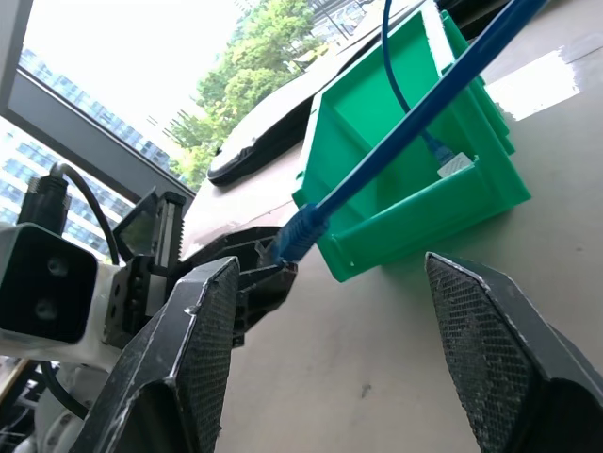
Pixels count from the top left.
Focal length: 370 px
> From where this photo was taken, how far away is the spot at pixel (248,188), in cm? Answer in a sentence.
From the viewpoint of this photo, the spot at pixel (248,188) is 58.8 centimetres away.
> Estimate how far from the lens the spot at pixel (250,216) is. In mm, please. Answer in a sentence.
The spot at pixel (250,216) sits 505 millimetres from the camera.
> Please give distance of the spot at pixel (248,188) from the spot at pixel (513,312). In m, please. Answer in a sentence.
As the crow flies, the spot at pixel (248,188) to the spot at pixel (513,312) is 0.539 metres.
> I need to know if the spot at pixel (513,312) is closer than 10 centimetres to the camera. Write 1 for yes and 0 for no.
1
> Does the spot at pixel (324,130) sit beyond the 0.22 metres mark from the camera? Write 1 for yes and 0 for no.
1
